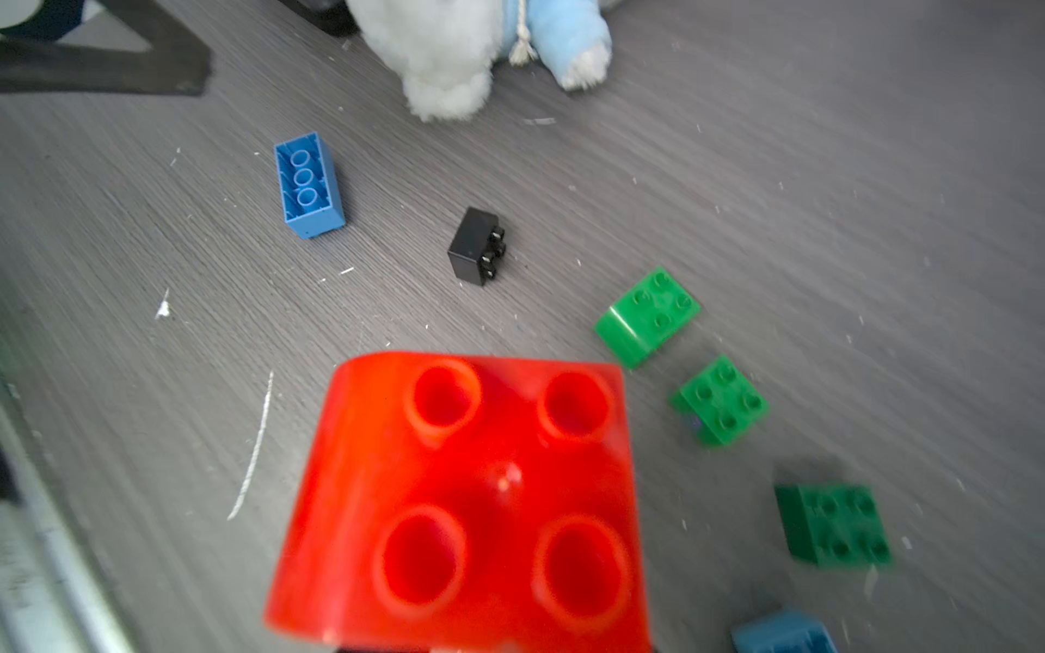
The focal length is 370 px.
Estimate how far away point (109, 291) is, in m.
0.257
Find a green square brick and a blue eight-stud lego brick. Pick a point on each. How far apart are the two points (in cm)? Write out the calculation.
Green square brick: at (658, 307), depth ≈ 19.9 cm
Blue eight-stud lego brick: at (313, 214), depth ≈ 23.3 cm
Difference in the image plane ≈ 21.3 cm
Depth difference = 23.3 − 19.9 = 3.4 cm
Total distance = √(difference in the image plane² + depth difference²) = √(21.3² + 3.4²) = 21.6 cm
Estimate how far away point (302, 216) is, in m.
0.232
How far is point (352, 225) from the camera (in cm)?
25.7
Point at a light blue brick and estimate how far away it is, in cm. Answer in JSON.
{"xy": [789, 631], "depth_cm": 15.3}
